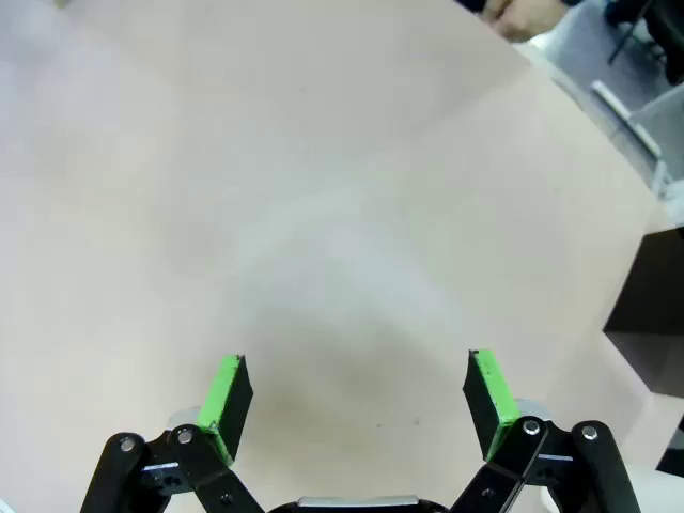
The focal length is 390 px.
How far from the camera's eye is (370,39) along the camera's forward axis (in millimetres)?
272

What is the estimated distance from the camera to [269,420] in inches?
9.29

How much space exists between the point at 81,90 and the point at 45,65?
6.1 cm

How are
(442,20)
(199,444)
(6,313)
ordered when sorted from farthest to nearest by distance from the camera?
(442,20)
(6,313)
(199,444)

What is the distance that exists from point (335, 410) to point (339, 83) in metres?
0.228

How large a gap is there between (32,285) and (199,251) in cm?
13.6

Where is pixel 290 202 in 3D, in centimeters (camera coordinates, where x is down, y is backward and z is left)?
(-4.1, -25.1, 3.4)

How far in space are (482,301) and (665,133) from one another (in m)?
2.047

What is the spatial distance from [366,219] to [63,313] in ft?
0.729

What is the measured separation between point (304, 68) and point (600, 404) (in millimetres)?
366

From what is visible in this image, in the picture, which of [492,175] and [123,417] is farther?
[492,175]

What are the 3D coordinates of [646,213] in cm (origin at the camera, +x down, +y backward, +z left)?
(-5.1, -29.8, -29.8)

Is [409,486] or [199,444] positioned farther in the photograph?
[409,486]

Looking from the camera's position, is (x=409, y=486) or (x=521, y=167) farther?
(x=521, y=167)

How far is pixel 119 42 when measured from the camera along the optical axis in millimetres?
243

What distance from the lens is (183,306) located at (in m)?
0.235

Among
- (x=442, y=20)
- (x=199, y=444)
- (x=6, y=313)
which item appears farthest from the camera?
(x=442, y=20)

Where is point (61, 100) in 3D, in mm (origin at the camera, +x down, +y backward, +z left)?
(-131, -232, 224)

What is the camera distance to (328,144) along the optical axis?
25.8 centimetres

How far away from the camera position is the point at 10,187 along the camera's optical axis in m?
0.220

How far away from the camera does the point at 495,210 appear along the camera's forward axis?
271mm

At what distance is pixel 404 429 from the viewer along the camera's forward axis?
247 millimetres

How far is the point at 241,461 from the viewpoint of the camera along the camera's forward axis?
23.0cm
